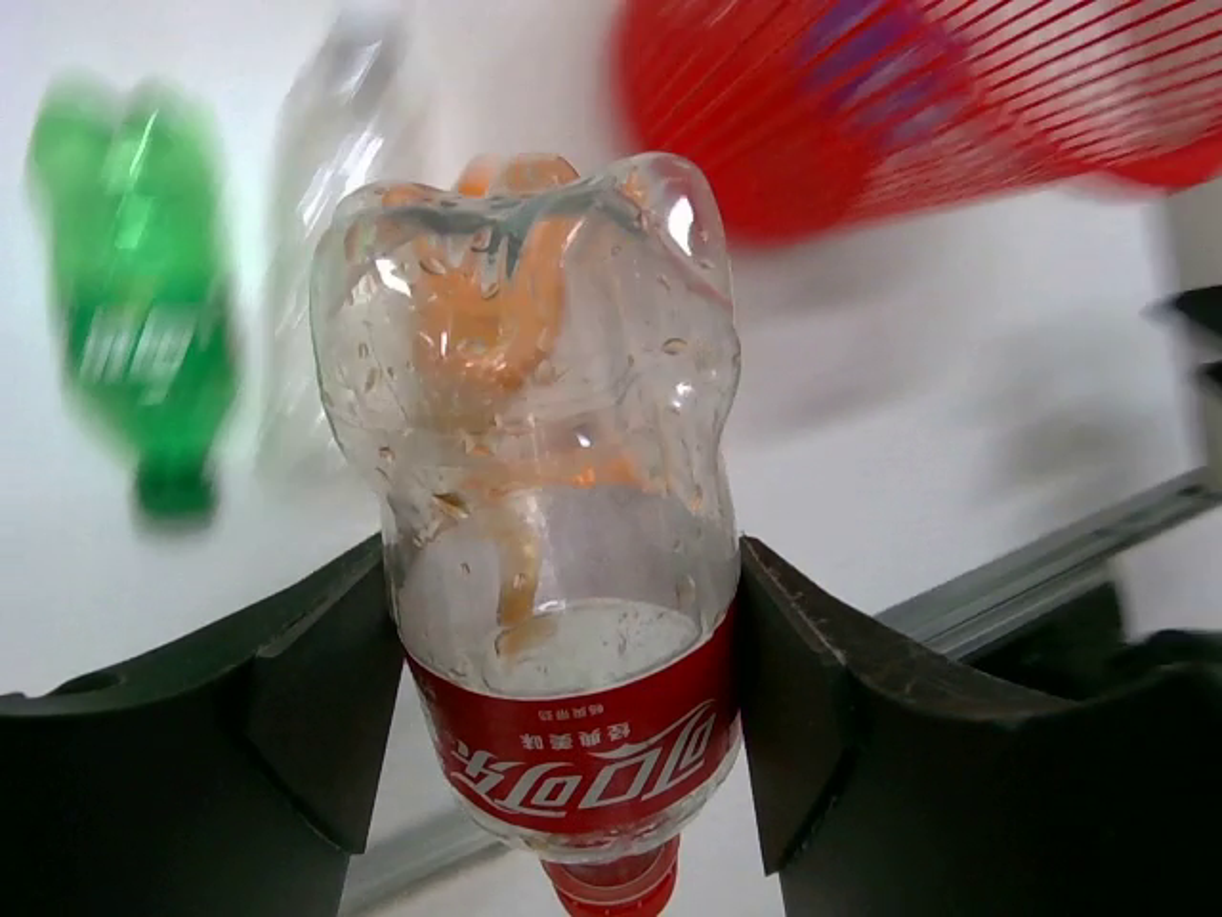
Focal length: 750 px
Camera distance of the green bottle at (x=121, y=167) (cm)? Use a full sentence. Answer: The green bottle at (x=121, y=167) appears at a camera distance of 27.4 cm.
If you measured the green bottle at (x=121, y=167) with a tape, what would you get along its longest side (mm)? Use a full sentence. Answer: Along its longest axis, the green bottle at (x=121, y=167) measures 175 mm.
